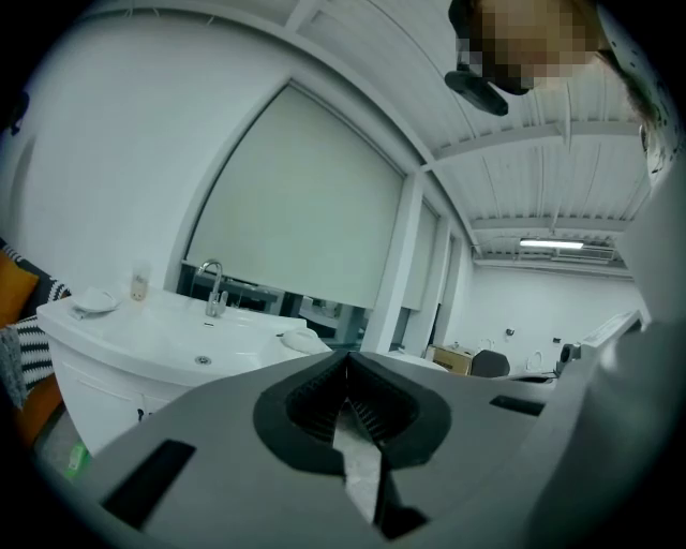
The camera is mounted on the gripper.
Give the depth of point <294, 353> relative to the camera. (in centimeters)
58.9cm
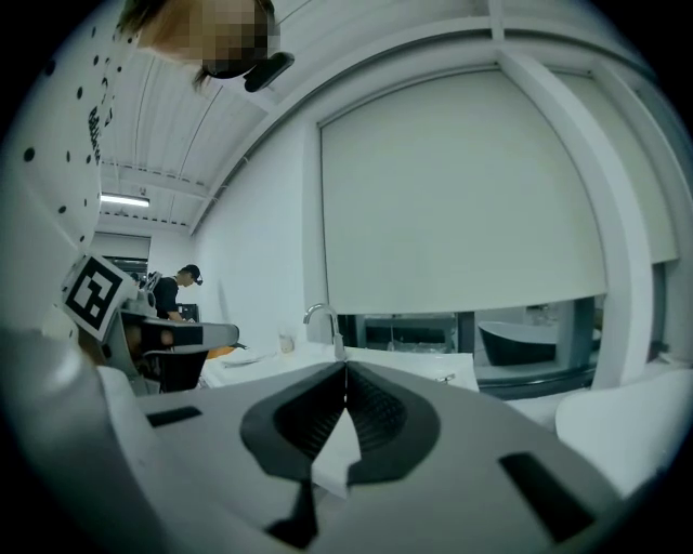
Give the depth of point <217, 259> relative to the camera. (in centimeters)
172.9cm
